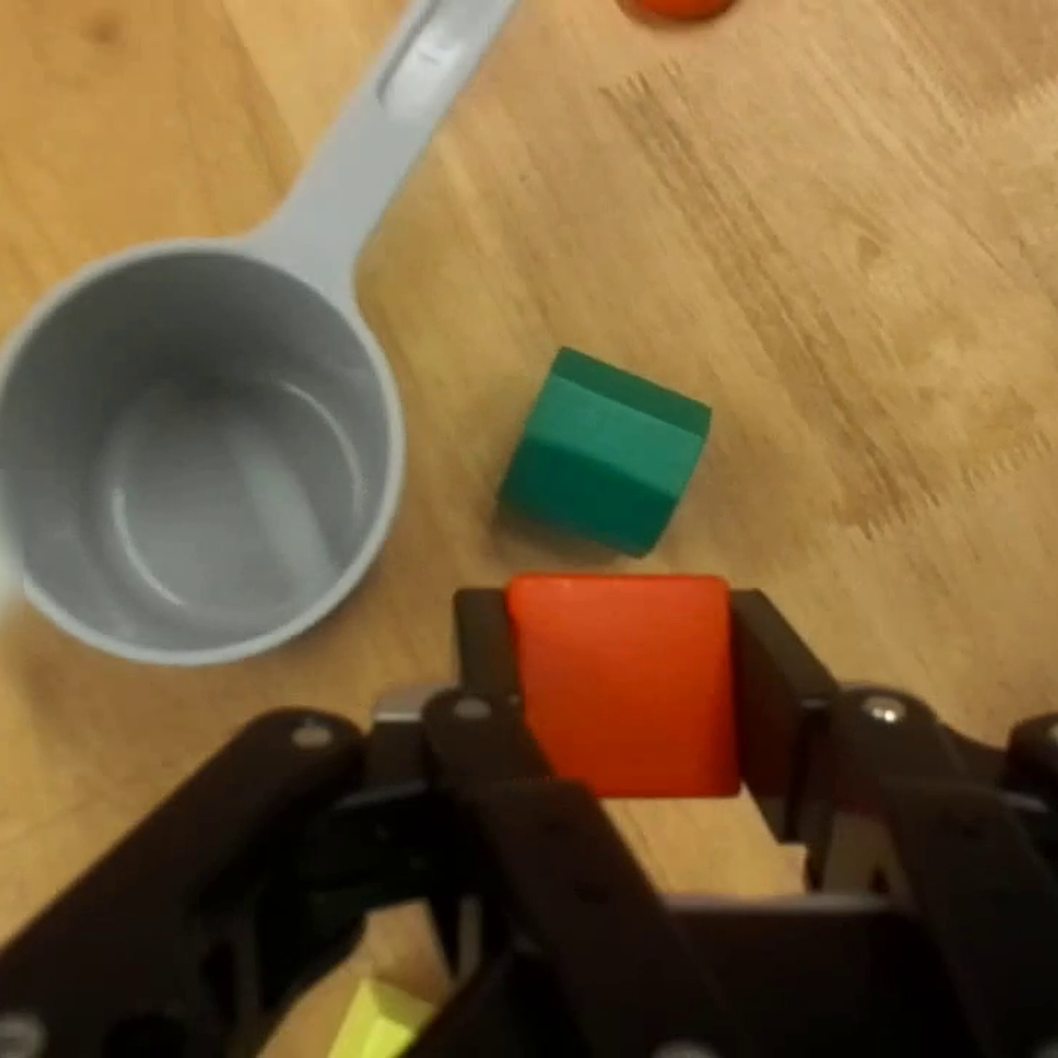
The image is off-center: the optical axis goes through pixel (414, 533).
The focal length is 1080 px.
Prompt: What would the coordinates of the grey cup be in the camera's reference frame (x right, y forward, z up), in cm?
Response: [-5.6, 27.1, 2.9]

